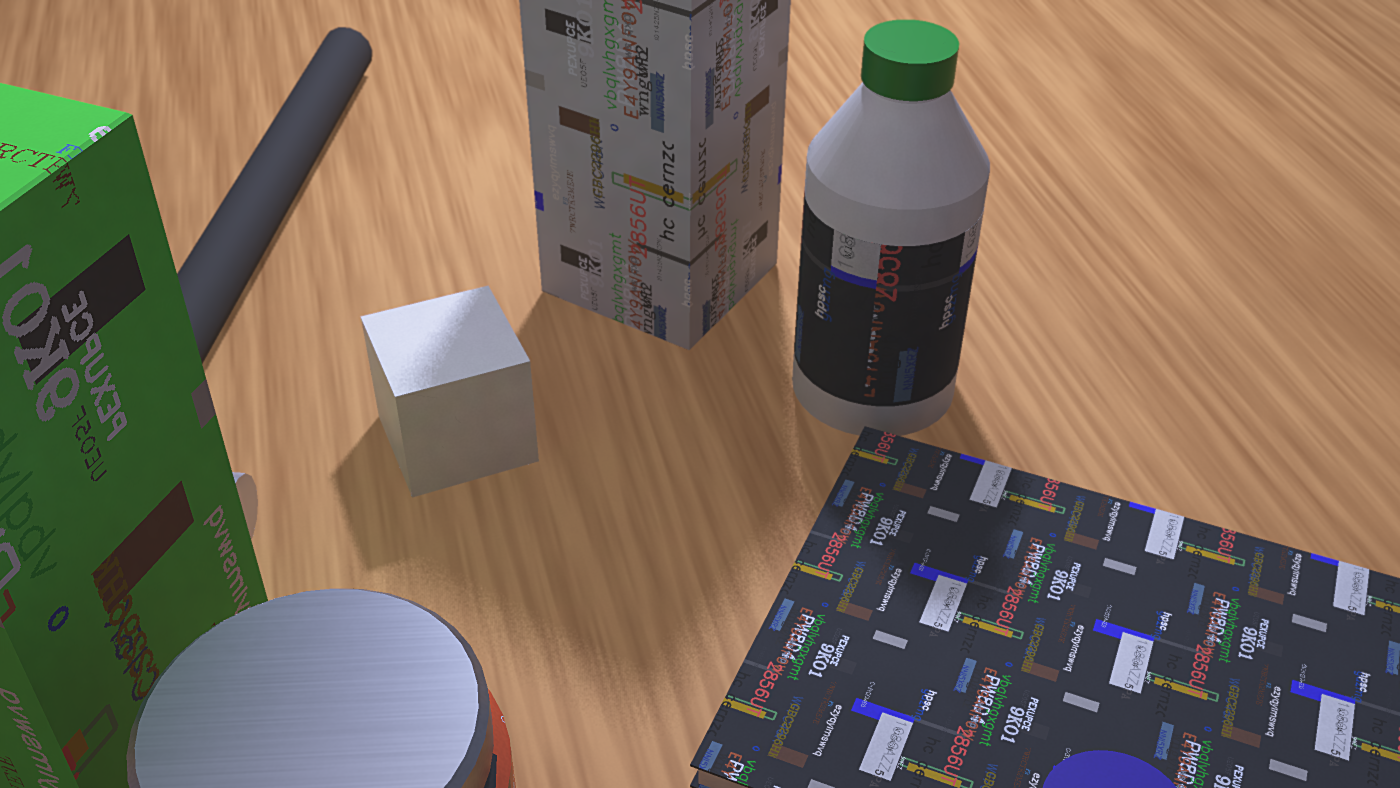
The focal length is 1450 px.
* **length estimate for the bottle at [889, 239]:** 14.5 centimetres
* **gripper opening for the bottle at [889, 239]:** 5.9 centimetres
